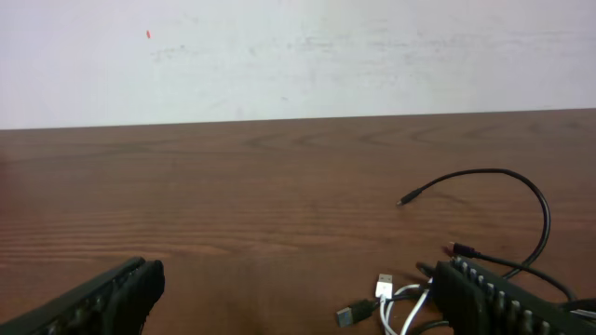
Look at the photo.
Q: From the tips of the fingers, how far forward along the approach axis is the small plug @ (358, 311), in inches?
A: 3.9
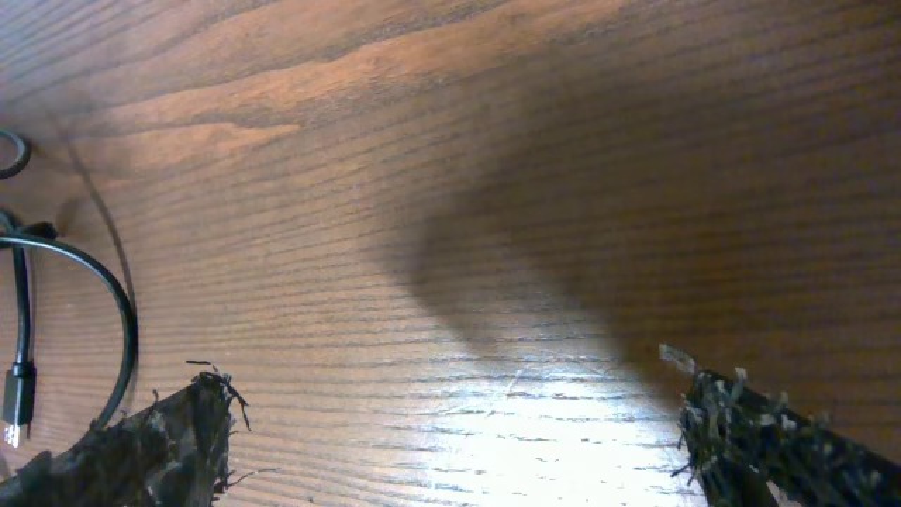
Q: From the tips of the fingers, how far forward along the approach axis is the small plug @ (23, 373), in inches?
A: 4.6
